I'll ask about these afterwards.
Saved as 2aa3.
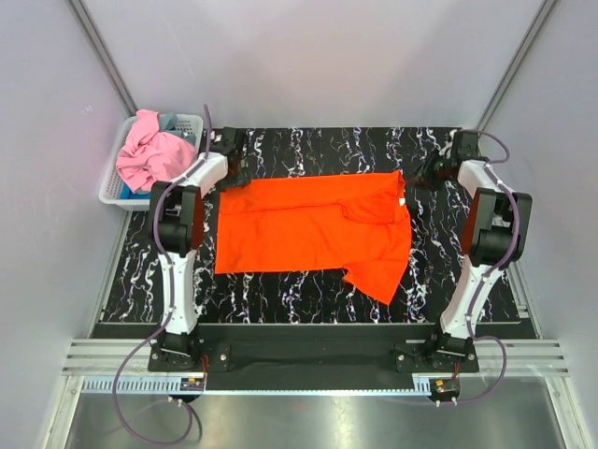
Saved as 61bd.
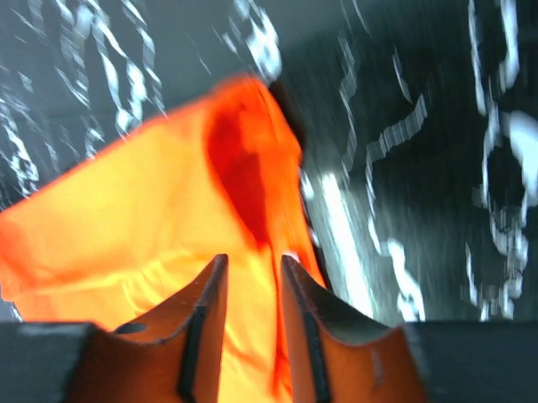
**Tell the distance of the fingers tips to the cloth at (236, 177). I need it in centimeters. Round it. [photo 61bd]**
7

